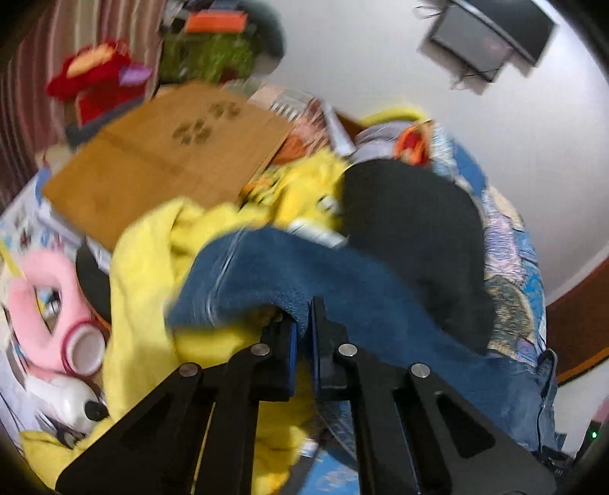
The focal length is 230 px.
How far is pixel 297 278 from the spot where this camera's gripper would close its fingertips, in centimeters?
4.2

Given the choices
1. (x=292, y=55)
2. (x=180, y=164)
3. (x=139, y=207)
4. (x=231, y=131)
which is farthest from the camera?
(x=292, y=55)

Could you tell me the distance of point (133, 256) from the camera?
7.51 inches

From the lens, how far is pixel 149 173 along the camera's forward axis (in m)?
0.288

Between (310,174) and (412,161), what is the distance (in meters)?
0.210

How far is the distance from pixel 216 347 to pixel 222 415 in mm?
105

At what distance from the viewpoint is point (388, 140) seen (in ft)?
1.485

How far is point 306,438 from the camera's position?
0.461 feet

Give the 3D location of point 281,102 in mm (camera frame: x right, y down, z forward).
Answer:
(-76, -475, 668)

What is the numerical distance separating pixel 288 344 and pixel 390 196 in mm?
195

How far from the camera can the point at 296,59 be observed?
3.397 ft

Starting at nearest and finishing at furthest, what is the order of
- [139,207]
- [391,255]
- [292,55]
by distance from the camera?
1. [391,255]
2. [139,207]
3. [292,55]

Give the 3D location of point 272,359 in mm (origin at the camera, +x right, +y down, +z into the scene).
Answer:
(-11, 40, 75)

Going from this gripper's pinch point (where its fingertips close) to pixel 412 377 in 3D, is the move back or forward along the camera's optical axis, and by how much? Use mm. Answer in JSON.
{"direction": "back", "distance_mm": 69}

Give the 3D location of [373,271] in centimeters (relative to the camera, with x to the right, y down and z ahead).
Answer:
(5.3, 2.0, 17.7)

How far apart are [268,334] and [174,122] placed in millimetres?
464

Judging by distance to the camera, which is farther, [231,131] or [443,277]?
[231,131]

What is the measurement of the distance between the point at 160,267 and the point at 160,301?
0.040 m

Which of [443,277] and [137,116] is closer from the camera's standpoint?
[443,277]

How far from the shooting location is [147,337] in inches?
5.71

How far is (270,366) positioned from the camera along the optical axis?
0.073 metres

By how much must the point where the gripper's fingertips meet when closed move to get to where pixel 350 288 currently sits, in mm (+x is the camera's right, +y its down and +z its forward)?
(35, -3, 42)

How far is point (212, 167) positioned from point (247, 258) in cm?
25.0

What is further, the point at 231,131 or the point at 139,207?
the point at 231,131

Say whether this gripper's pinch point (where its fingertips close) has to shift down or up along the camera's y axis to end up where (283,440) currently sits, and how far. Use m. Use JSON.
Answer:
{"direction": "down", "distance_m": 0.111}

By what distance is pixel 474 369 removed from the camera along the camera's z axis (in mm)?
174

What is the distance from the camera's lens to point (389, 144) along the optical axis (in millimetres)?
436
